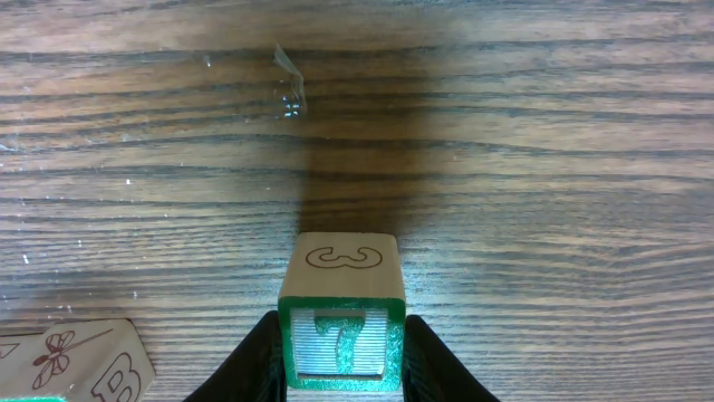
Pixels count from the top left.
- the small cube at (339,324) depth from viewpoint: 0.084 m
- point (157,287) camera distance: 0.119 m
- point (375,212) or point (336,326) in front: point (336,326)
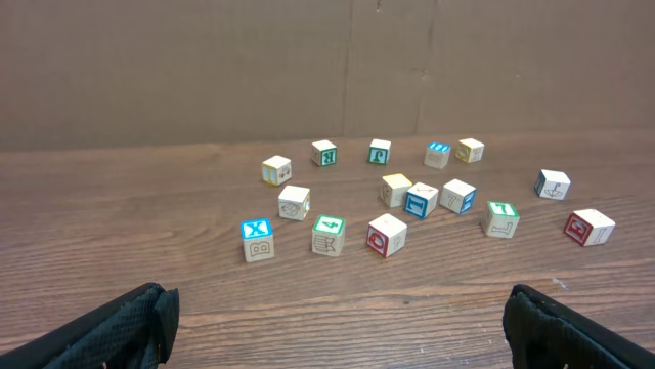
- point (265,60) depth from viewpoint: 0.560 m
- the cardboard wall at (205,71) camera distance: 0.557 m
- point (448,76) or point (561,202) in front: point (561,202)
